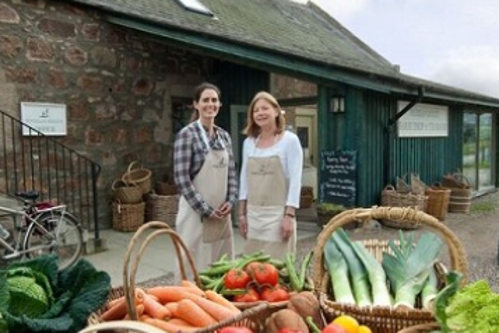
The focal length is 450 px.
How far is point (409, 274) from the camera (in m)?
1.801
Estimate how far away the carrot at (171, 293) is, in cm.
184.7
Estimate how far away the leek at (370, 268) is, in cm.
179.5
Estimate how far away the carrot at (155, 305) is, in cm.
172.3
